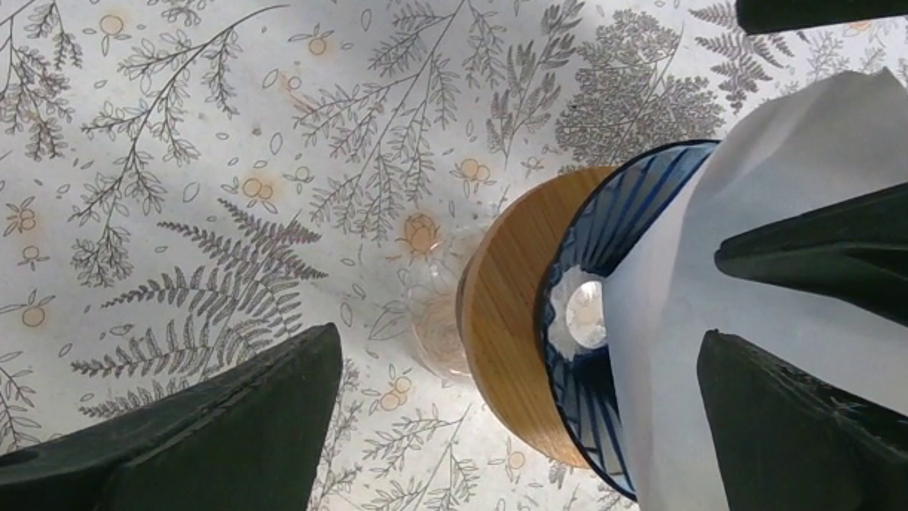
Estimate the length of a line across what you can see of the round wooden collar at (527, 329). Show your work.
Actual size ≈ 8.0 cm
Edge pixels: (518, 435), (541, 184)
Size in the image = sqrt((541 - 518)^2 + (435 - 184)^2) = 252 px
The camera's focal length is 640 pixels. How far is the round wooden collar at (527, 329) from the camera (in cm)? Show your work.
Depth = focal length * actual size / size in the image = 640 * 8.0 / 252 = 20.3 cm
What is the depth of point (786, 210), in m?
0.157
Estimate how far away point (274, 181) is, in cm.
31.2
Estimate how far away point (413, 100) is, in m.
0.337
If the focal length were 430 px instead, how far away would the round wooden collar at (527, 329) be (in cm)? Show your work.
Depth = focal length * actual size / size in the image = 430 * 8.0 / 252 = 13.7 cm
